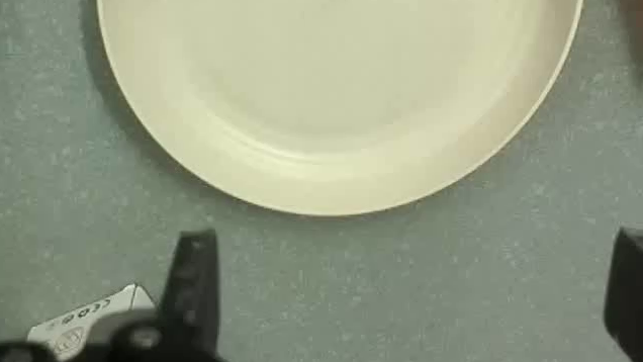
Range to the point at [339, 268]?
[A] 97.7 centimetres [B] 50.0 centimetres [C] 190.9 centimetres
B
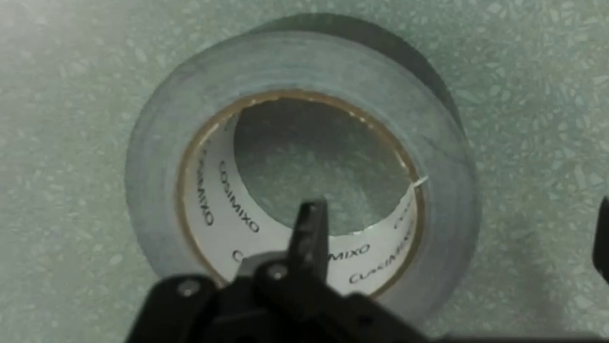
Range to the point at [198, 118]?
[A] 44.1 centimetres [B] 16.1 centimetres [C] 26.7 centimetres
B
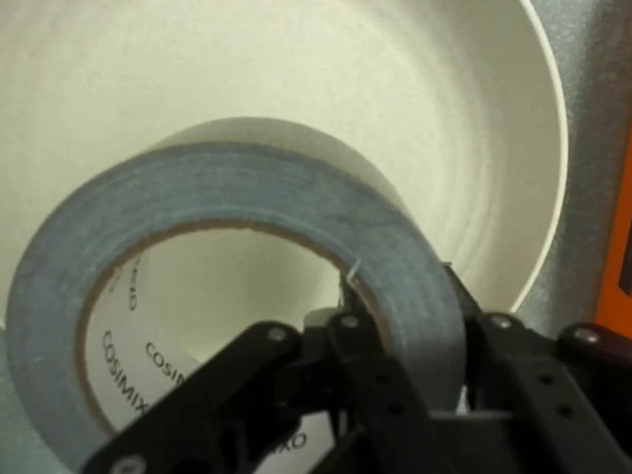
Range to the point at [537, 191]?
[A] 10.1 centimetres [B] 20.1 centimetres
B
